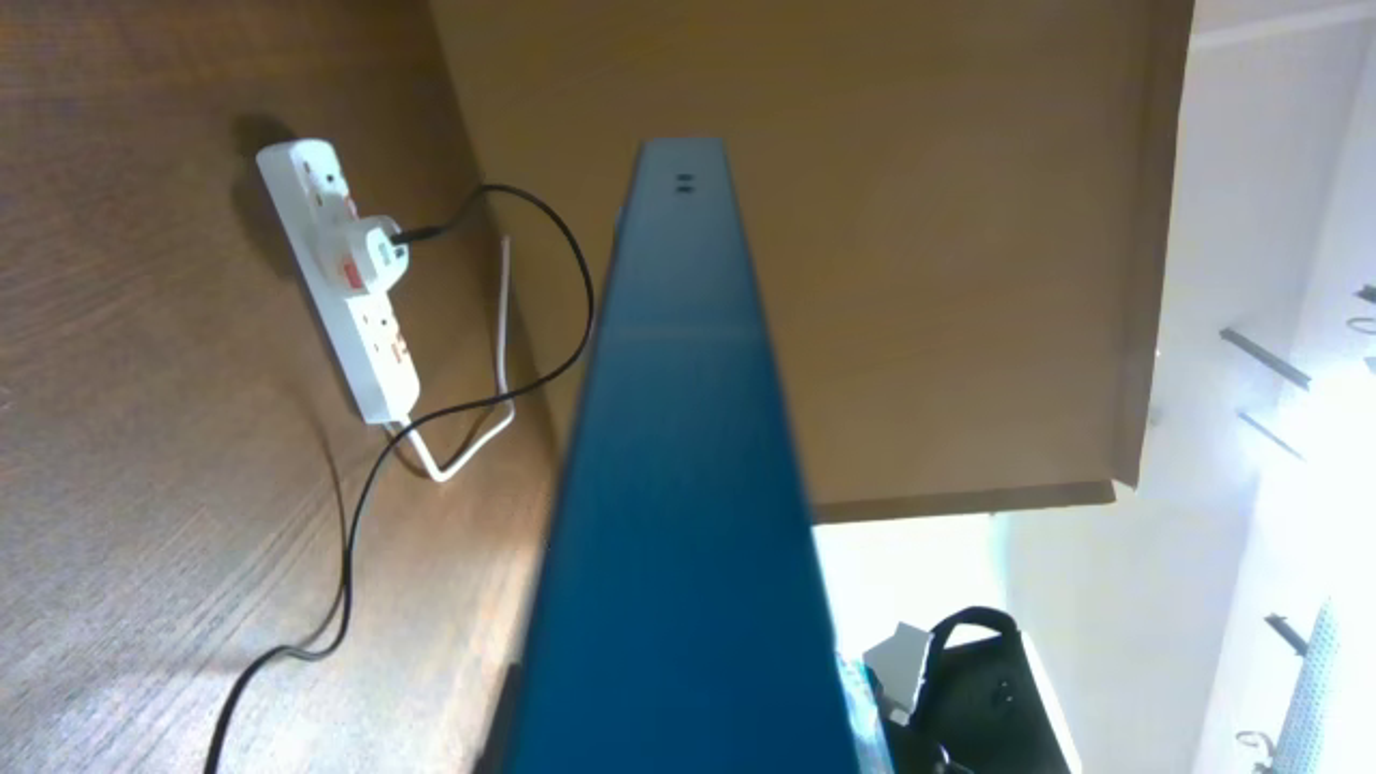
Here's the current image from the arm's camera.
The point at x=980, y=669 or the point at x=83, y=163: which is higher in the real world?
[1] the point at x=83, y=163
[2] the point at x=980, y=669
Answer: [2] the point at x=980, y=669
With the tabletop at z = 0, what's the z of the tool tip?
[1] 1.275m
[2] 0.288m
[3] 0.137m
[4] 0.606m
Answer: [2] 0.288m
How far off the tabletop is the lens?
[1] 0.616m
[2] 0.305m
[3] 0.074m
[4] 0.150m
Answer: [2] 0.305m
